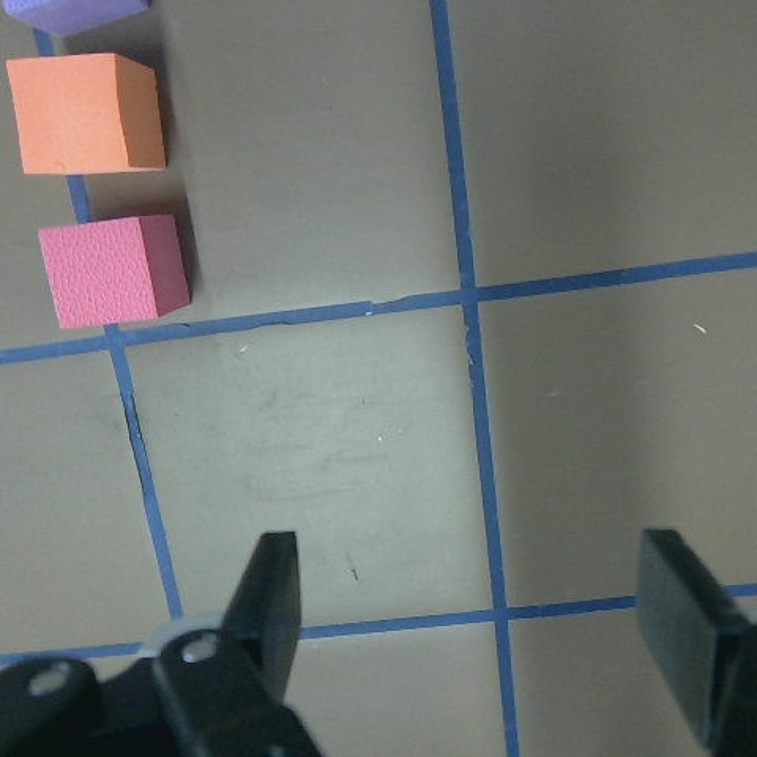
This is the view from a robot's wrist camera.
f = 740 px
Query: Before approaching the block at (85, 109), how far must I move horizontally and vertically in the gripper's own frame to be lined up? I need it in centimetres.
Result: left by 19.8cm; up by 13.0cm
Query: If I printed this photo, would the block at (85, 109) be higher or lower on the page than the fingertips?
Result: higher
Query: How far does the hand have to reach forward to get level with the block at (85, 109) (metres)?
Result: roughly 0.269m
